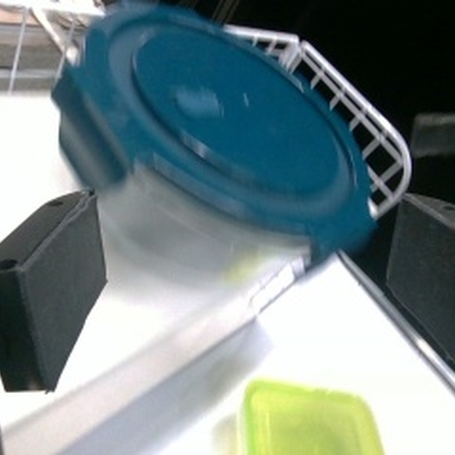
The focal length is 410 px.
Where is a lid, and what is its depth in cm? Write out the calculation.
Pixel: (215, 120)
Opposite edges: (84, 52), (366, 207)
Size in the image = √((366 − 84)² + (207 − 52)²) = 322 px
Real size ≈ 13.8 cm
Distance = focal length × real size ÷ size in the image = 410 × 13.8 ÷ 322 = 17.6 cm
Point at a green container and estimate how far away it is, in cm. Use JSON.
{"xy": [302, 419], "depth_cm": 37.1}
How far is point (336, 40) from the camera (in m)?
1.343
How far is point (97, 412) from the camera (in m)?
0.322
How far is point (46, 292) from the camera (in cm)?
7.5
